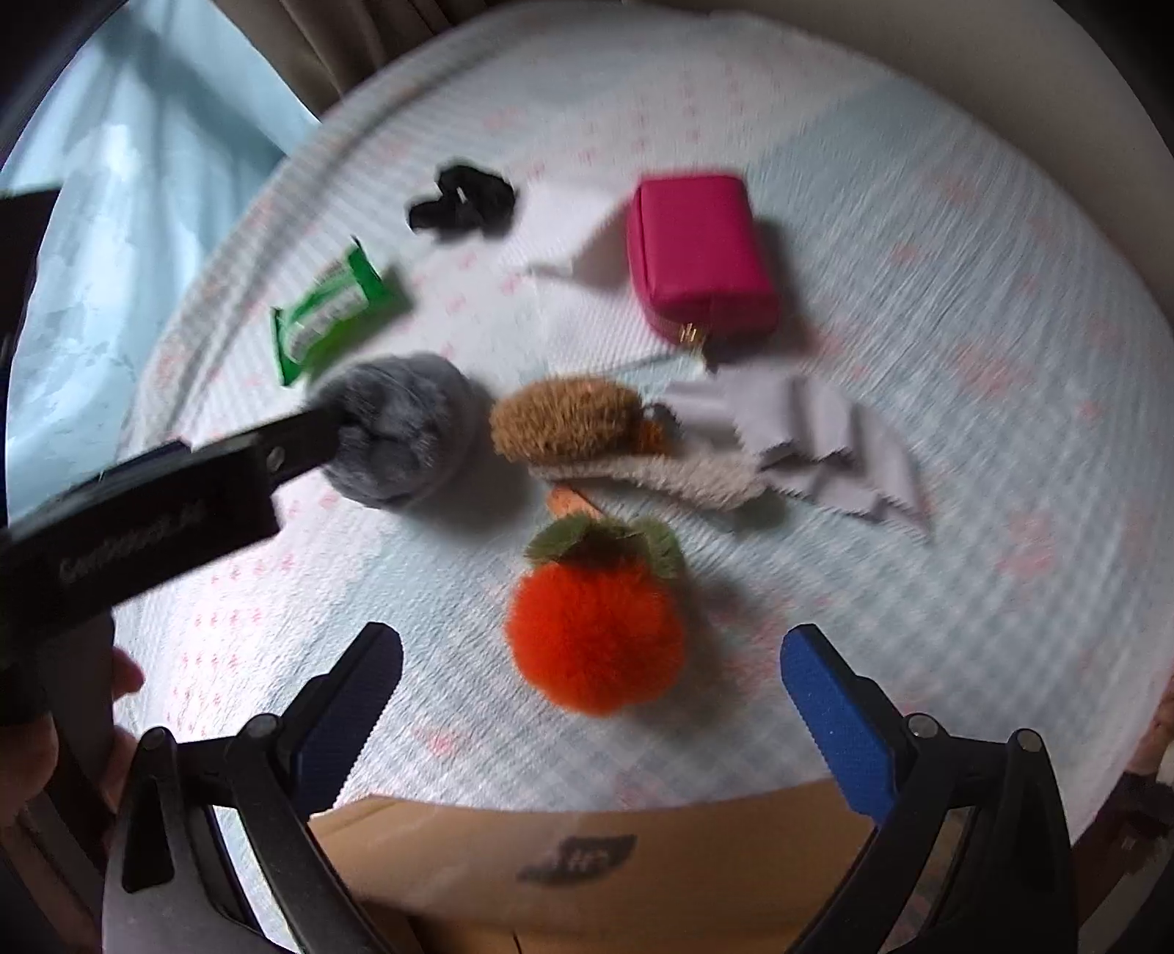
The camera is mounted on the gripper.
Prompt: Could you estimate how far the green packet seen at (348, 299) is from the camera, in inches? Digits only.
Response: 9.9

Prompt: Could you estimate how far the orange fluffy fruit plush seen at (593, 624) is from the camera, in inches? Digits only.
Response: 6.3

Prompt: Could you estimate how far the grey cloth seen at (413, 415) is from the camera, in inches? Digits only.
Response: 7.7

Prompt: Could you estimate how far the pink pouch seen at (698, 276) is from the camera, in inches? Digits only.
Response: 7.1

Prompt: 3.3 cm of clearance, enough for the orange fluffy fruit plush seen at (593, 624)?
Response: no

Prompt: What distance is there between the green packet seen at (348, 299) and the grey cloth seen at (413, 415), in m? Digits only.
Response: 0.138

